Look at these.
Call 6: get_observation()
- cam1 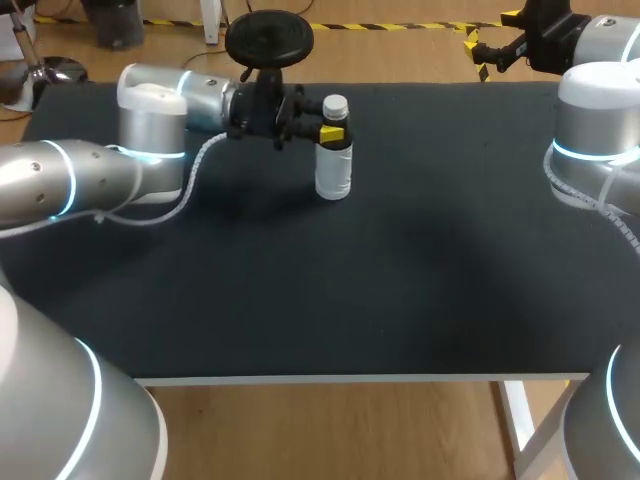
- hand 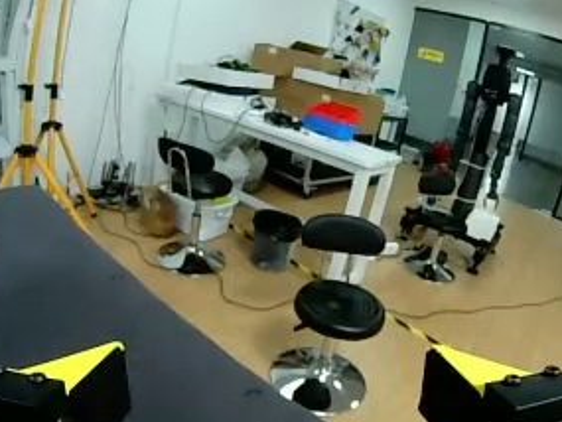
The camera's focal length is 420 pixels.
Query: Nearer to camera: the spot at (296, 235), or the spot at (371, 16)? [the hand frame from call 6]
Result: Closer: the spot at (296, 235)
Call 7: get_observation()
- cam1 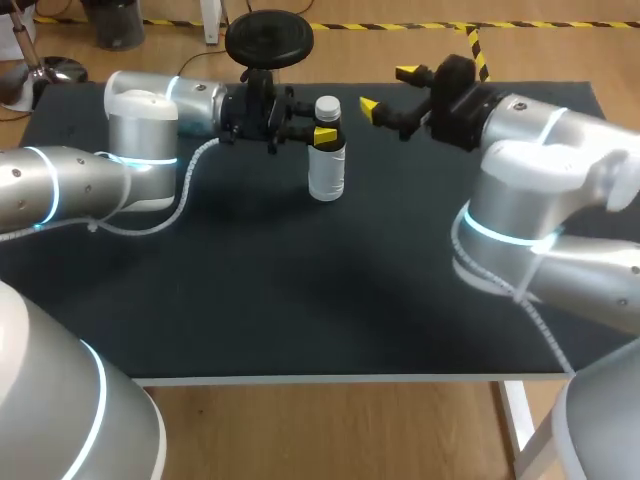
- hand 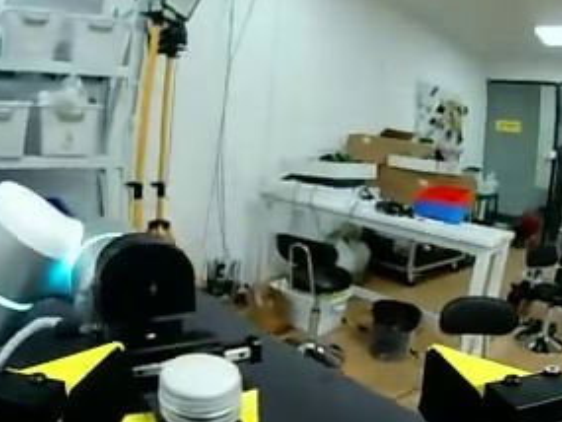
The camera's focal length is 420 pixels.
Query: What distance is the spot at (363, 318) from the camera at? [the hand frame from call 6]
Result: The camera is 4.2 ft from the spot at (363, 318).
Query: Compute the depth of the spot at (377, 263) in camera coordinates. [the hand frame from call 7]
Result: Roughly 10.5 ft.
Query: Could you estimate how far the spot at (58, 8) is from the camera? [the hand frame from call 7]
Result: Approximately 5.8 ft.
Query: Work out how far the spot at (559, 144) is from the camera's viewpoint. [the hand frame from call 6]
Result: 12.9 ft.
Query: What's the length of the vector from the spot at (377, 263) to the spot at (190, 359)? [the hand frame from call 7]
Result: About 10.3 ft, straight-line.
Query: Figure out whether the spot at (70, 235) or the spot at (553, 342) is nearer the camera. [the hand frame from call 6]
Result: Pretty sure it's the spot at (70, 235).
